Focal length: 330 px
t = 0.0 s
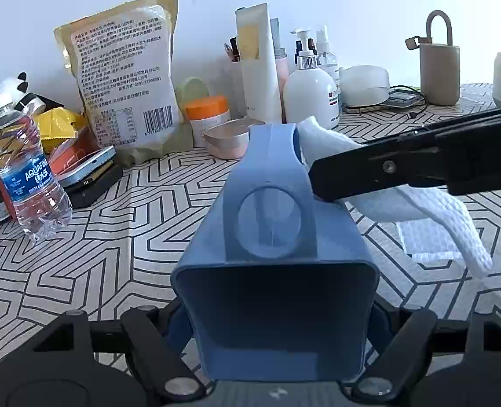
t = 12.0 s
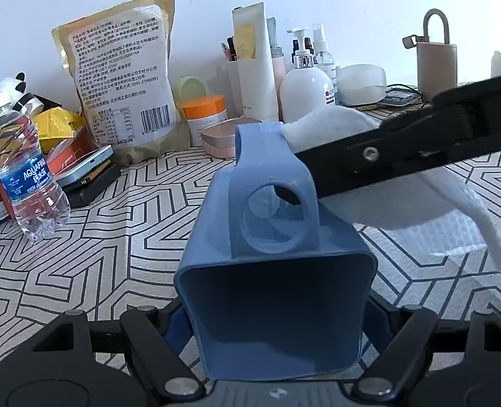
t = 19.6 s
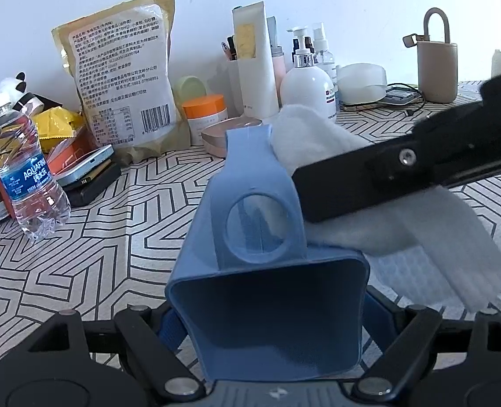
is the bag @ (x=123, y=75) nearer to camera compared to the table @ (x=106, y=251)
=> nope
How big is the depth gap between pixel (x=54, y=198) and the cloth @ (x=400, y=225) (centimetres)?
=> around 21.8 centimetres
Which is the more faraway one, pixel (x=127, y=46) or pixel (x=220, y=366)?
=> pixel (x=127, y=46)
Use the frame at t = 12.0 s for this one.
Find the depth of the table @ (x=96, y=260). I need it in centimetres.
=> around 25.1 centimetres
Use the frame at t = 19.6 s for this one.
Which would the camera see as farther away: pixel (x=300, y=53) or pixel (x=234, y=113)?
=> pixel (x=234, y=113)
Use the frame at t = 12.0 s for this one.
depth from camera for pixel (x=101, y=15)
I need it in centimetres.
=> around 35.5 centimetres
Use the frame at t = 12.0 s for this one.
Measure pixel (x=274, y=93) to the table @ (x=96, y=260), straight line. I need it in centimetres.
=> around 30.2 centimetres
